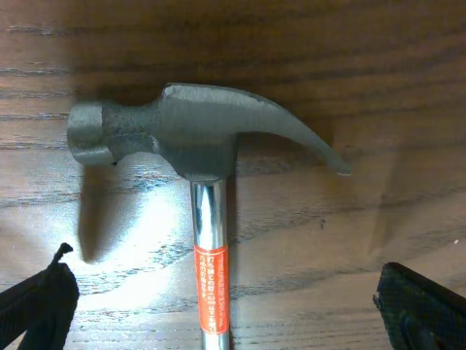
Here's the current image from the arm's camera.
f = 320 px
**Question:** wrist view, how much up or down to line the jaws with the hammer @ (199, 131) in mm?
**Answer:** up 50

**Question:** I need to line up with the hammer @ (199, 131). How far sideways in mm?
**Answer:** left 5

